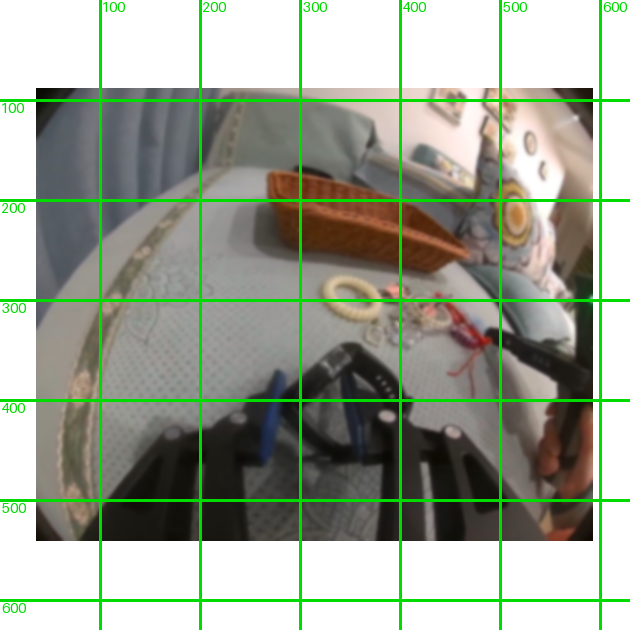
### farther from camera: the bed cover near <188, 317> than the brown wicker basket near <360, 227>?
No.

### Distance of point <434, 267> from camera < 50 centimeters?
Yes.

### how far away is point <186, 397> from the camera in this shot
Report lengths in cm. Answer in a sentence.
The camera is separated from point <186, 397> by 10.7 centimeters.

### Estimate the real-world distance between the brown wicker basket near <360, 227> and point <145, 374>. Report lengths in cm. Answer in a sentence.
A straight line from the brown wicker basket near <360, 227> to point <145, 374> would be 22.1 centimeters long.

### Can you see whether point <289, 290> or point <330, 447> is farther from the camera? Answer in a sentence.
Between point <289, 290> and point <330, 447>, the greater distance from the camera belongs to point <289, 290>.

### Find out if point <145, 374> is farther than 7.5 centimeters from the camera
Yes.

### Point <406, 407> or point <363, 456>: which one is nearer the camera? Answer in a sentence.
Measured from the camera, the closer of point <406, 407> and point <363, 456> is point <363, 456>.

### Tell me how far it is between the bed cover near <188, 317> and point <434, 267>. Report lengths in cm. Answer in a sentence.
distance from the bed cover near <188, 317> to point <434, 267> is roughly 31.7 centimeters

